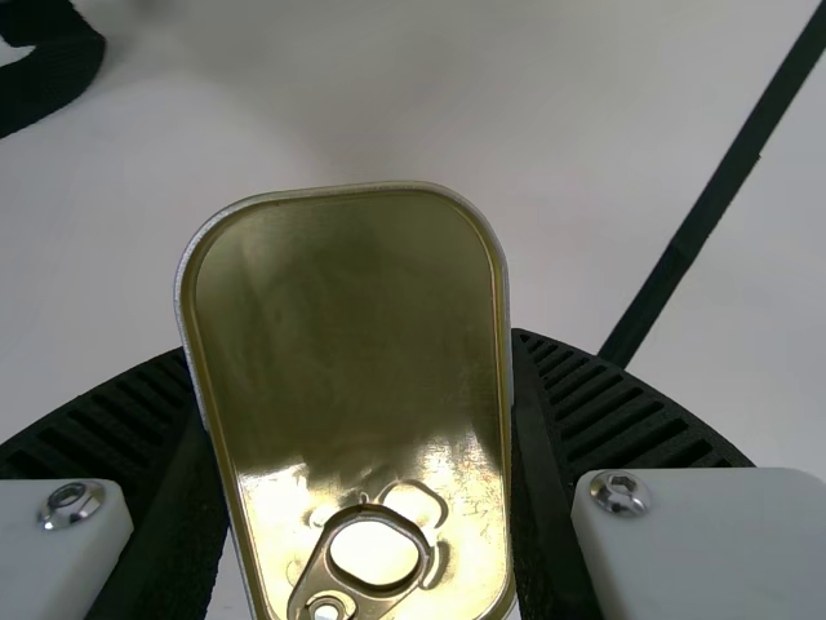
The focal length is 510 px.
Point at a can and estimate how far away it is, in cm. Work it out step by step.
Location: (342, 310)
Endpoints: (200, 410), (510, 398)
Apparent size = √((510 - 200)² + (410 - 398)²) = 310 px
Actual size ≈ 5.5 cm
Depth = focal length · actual size / apparent size = 510 · 5.5 / 310 = 9.0 cm
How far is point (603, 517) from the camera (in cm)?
6.1
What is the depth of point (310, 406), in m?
0.089
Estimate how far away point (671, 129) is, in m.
0.274
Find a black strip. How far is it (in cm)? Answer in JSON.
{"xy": [741, 158], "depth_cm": 28.3}
